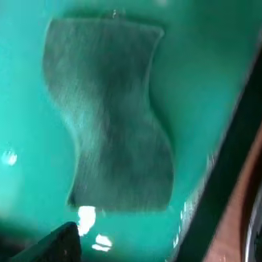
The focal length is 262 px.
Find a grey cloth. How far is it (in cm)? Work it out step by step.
Location: (110, 112)
Endpoints: (100, 18), (115, 211)
Apparent size = √((115 - 100)² + (211 - 18)²) = 194 px
Physical size ≈ 11.0 cm
Distance from the camera = focal length · physical size / apparent size = 262 · 11.0 / 194 = 14.9 cm
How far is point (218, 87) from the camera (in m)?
0.17
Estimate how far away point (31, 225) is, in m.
0.18
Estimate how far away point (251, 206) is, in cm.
20.0
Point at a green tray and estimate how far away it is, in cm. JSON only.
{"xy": [5, 121], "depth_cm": 16.4}
